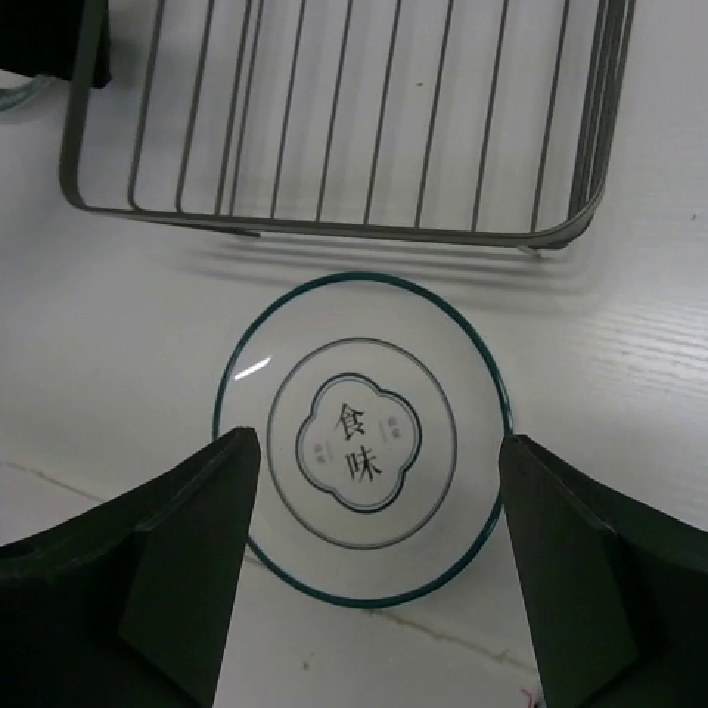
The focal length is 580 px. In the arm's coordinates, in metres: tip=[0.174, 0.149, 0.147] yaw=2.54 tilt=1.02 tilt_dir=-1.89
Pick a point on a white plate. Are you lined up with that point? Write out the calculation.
White plate: pixel (366, 384)
Where the gripper would land, going straight down: (505, 432)
Offset right in the picture: about -0.075 m
Offset up in the picture: about 0.026 m
Picture right, in the arm's axes = (cos(yaw), sin(yaw)) = (cos(2.54), sin(2.54)) = (-0.824, 0.566)
Picture up, in the arm's axes = (-sin(yaw), cos(yaw)) = (-0.566, -0.824)
Move = offset right * picture right + offset up * picture up = -0.075 * (-0.824, 0.566) + 0.026 * (-0.566, -0.824) = (0.047, -0.064) m
Target = tip + move = (0.174, 0.149) + (0.047, -0.064) = (0.221, 0.085) m
Length of the move = sqrt(0.047^2 + (-0.064)^2) = 0.079 m
Lined up (within 0.02 m)? 0.079 >= 0.02, so no
